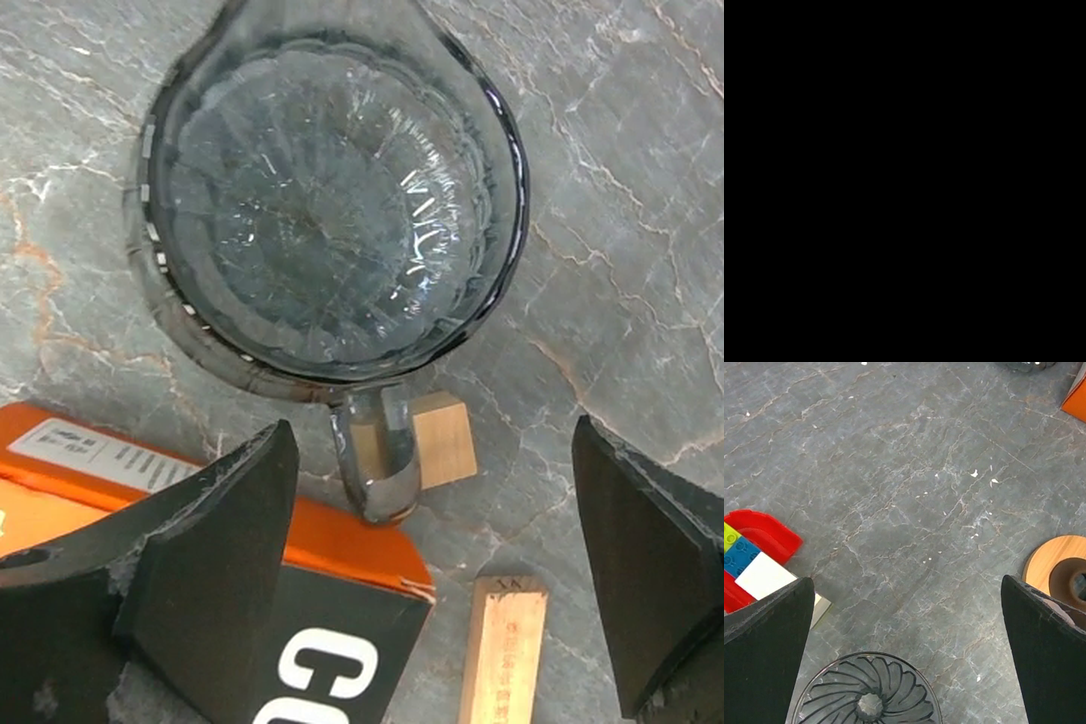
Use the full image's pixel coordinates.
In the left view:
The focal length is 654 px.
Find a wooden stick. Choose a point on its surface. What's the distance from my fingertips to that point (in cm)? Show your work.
Where the fingertips would meet: at (433, 437), depth ~ 15.0 cm
Wooden stick: at (501, 656), depth ~ 24.1 cm
Forward = object depth - fingertip depth = 24.1 - 15.0 = 9.1 cm
Right of the fingertips ~ 2.4 cm
Down from the fingertips ~ 9.2 cm
Total distance = sqrt(forward**2 + right**2 + down**2) = sqrt(9.1**2 + 2.4**2 + 9.2**2) = 13.2 cm
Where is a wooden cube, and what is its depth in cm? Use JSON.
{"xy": [445, 438], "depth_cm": 21.3}
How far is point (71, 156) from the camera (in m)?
0.196
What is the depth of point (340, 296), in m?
0.220
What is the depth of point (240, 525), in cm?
10.6
